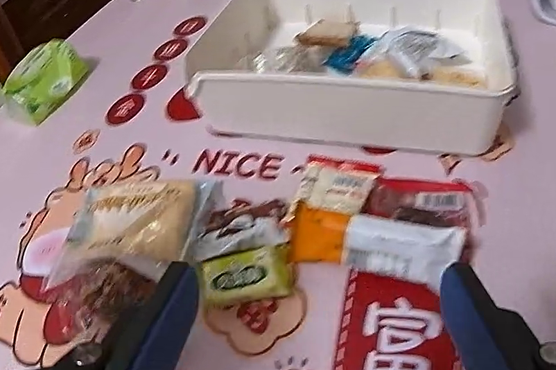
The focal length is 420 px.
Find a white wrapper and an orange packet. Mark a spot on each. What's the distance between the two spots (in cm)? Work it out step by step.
White wrapper: at (405, 244), depth ~ 29.3 cm
Orange packet: at (318, 234), depth ~ 31.1 cm
Offset in the image plane ~ 6.2 cm
Depth offset = 31.1 - 29.3 = 1.8 cm
Total distance = sqrt(offset in the image plane**2 + depth offset**2) = sqrt(6.2**2 + 1.8**2) = 6.5 cm
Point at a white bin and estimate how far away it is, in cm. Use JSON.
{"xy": [346, 109], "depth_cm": 37.4}
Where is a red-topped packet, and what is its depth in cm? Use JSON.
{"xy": [342, 186], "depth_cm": 36.4}
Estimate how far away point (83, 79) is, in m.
0.584
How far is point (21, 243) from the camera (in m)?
0.376
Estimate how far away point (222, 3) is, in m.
0.686
